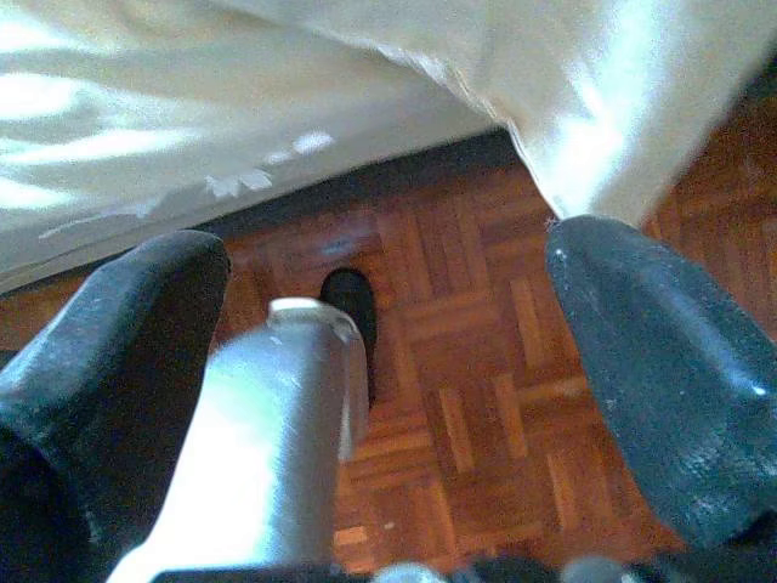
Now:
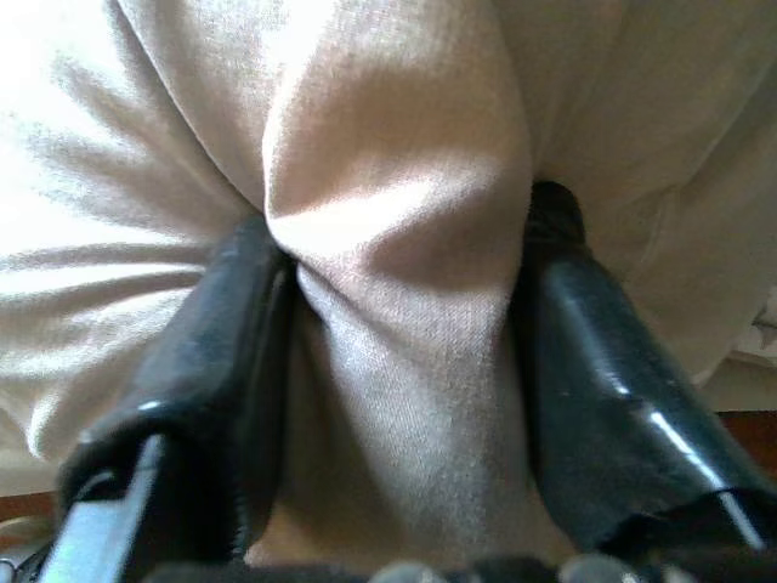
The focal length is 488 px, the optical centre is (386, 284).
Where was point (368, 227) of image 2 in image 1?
out of view
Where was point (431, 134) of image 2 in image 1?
out of view
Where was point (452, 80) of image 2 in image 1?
out of view
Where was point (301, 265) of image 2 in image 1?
out of view
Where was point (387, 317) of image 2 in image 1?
out of view
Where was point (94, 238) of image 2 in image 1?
out of view
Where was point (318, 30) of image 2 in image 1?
out of view
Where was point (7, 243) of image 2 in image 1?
out of view
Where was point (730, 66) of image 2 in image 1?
out of view
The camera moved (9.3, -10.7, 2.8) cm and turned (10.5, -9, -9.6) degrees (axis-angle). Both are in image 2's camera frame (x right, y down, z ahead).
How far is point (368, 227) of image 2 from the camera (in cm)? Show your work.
Same point in image 1: out of view, so can't triangulate
Depth by eye ≈ 6.2 cm
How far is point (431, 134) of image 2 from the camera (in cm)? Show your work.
Same point in image 1: out of view, so can't triangulate
Depth by eye ≈ 5.9 cm
